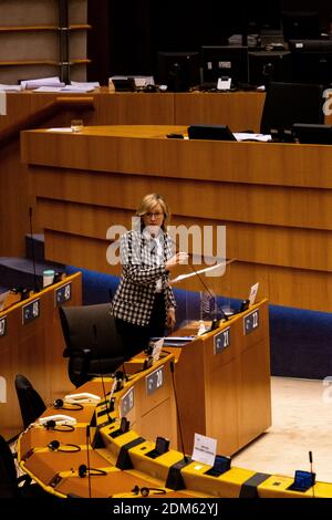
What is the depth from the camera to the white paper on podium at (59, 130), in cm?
2112.5
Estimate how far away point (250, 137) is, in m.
18.45
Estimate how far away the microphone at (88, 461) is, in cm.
1118.7
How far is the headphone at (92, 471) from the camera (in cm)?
1064.8
